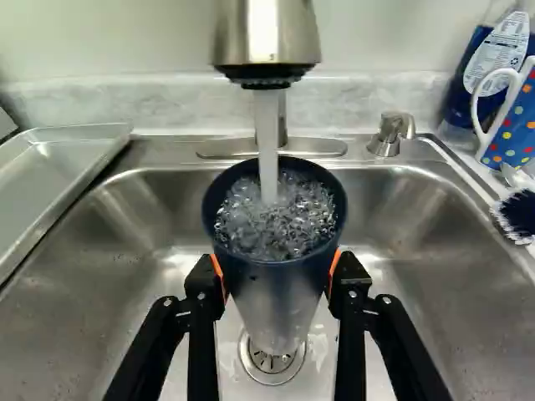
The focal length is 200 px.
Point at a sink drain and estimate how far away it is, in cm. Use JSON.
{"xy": [268, 369], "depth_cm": 31.7}
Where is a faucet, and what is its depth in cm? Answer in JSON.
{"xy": [393, 121], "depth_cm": 30.1}
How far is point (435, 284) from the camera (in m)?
0.309
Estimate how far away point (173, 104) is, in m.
0.371
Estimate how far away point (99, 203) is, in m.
0.291
